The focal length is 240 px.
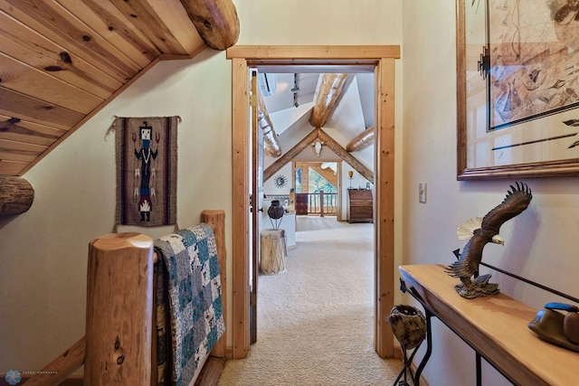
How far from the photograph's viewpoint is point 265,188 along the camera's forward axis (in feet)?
30.2

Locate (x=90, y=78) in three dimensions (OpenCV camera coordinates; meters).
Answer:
(-1.20, -0.69, 1.46)

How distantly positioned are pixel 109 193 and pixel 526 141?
221cm

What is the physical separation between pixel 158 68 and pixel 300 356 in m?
2.23

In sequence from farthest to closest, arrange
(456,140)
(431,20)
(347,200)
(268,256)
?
(347,200)
(268,256)
(431,20)
(456,140)

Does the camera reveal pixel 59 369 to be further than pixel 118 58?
No

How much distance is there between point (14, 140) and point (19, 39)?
28.3 inches

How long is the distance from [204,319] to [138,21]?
1.60 meters

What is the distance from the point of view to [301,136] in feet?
24.8

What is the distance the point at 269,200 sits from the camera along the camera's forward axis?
463 cm

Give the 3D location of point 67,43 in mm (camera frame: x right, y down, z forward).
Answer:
(-1107, -744, 1212)

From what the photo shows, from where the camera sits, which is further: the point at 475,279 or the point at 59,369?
the point at 59,369

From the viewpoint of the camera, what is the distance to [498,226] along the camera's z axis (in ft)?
2.40

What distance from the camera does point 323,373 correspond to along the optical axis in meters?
1.52

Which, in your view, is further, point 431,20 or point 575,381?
point 431,20

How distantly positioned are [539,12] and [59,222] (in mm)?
2650

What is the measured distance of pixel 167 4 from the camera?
3.96 feet

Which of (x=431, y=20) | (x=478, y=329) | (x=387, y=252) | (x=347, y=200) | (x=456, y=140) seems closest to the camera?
(x=478, y=329)

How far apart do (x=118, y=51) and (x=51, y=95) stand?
0.45 meters

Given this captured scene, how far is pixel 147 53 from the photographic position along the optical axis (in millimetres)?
1590

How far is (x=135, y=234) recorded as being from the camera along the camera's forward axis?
87cm

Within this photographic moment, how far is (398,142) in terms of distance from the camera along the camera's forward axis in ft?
5.50

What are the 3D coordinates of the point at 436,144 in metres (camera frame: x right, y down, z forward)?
(0.77, -0.26, 1.28)
